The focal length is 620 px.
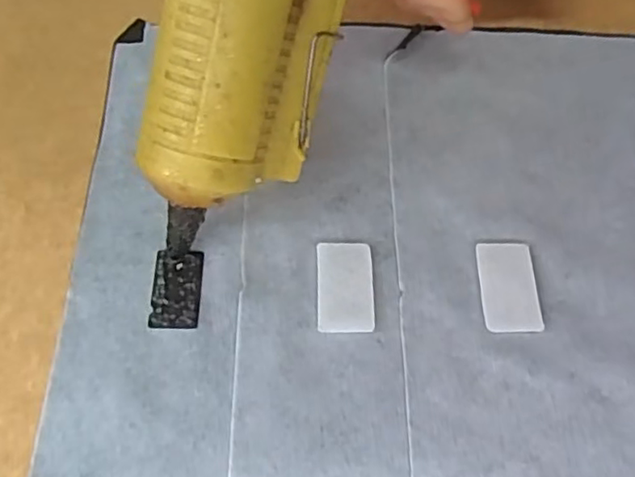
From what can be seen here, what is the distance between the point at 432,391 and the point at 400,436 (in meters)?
0.018

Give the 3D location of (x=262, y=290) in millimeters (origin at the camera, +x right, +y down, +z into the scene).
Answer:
(-19, 18, 210)

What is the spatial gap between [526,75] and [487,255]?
0.093 m

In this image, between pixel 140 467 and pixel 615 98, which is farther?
pixel 615 98

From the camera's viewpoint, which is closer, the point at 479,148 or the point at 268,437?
the point at 268,437

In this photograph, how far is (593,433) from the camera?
190mm

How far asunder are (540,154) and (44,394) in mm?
196

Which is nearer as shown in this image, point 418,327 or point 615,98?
point 418,327

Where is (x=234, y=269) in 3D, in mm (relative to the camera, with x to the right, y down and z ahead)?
(-29, 11, 215)

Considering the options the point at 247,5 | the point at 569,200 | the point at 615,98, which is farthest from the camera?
the point at 615,98

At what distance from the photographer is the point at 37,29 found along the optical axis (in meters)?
0.266

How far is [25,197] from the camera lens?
22.7 cm

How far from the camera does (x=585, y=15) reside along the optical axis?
287 mm

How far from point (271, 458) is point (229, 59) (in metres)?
0.116

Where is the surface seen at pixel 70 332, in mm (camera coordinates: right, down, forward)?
(-80, 30, 201)

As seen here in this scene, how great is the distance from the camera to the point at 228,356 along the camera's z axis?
201mm

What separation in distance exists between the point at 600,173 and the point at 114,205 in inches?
7.23

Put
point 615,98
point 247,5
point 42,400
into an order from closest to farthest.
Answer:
point 247,5
point 42,400
point 615,98

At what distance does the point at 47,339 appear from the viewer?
0.201m

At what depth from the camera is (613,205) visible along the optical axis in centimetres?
23.0

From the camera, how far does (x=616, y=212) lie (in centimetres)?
22.8

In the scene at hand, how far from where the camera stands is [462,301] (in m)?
0.211

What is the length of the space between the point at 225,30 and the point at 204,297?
88mm
